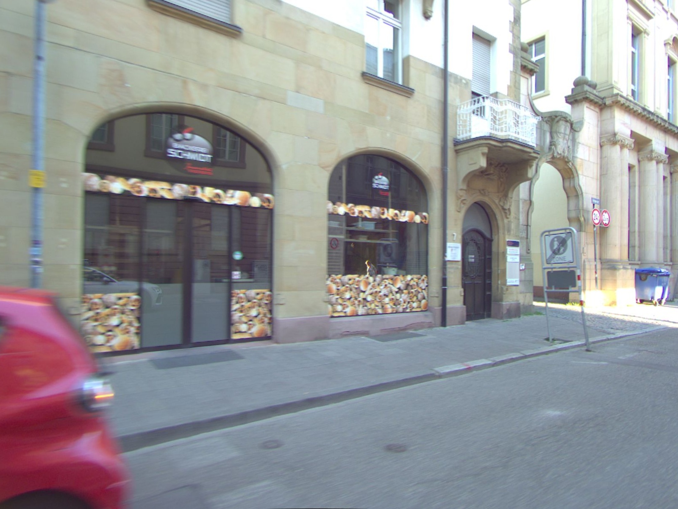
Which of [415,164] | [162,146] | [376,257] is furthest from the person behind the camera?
[376,257]

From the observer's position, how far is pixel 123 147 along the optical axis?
8.72m

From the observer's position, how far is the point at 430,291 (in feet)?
32.0

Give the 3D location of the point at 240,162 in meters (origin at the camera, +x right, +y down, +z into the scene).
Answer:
(-2.43, -2.17, 10.18)

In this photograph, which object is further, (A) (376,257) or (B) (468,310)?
(A) (376,257)

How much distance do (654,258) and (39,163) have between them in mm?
21541

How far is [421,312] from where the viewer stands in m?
9.56

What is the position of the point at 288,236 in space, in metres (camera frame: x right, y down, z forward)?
(-0.91, -0.30, 7.38)

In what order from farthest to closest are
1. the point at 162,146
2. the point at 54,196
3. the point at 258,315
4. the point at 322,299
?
the point at 322,299, the point at 258,315, the point at 162,146, the point at 54,196

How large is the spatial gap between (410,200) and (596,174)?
379 inches

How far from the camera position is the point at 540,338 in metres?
8.65

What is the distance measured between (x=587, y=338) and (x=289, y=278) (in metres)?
6.43

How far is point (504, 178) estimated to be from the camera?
1138 centimetres

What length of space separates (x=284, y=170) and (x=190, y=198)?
1.71 metres

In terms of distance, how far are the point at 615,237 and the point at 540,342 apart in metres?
10.1

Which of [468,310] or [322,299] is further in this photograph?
[468,310]

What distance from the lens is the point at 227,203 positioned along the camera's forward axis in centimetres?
698

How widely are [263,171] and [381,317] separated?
375 centimetres

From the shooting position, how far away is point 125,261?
1633 centimetres

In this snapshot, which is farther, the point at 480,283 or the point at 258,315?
the point at 480,283

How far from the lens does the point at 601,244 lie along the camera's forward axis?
15702mm

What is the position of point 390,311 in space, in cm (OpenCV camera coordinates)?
(110, 118, 908)

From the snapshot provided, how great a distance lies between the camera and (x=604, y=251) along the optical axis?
15.6 meters
